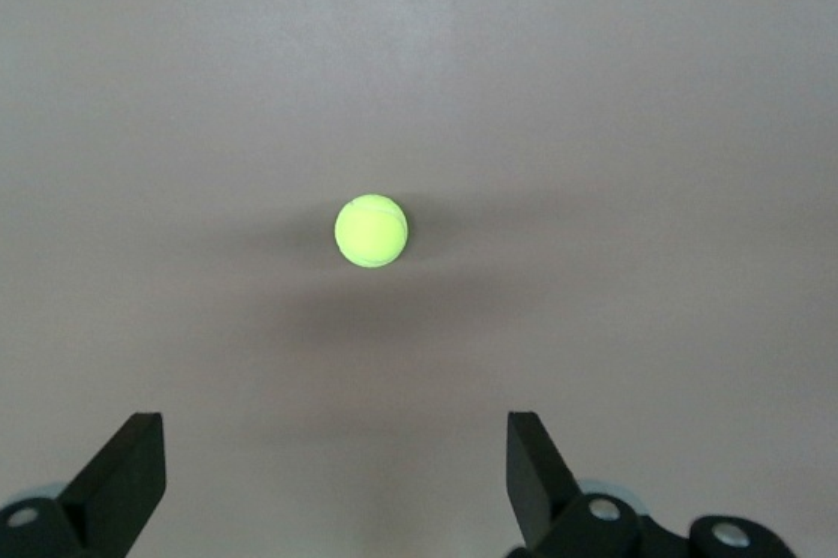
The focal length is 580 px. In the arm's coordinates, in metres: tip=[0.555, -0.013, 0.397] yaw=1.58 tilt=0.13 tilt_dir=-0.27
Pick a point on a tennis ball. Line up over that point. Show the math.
Tennis ball: at (373, 233)
Spot straight below the gripper: (378, 181)
Error right in the picture ≈ -0.002 m
Error up in the picture ≈ -0.028 m
Picture right, in the arm's axes = (cos(yaw), sin(yaw)) = (cos(1.58), sin(1.58)) = (-0.009, 1.000)
Picture up, in the arm's axes = (-sin(yaw), cos(yaw)) = (-1.000, -0.009)
Move = error right · picture right + error up · picture up = -0.002 · (-0.009, 1.000) + (-0.028) · (-1.000, -0.009) = (0.028, -0.002) m
New position = tip + move = (0.555, -0.013) + (0.028, -0.002) = (0.583, -0.015) m
Distance to move = √(0.028² + (-0.002)²) = 0.028 m
Lined up before moving (within 0.02 m)? 0.028 ≥ 0.02, so no
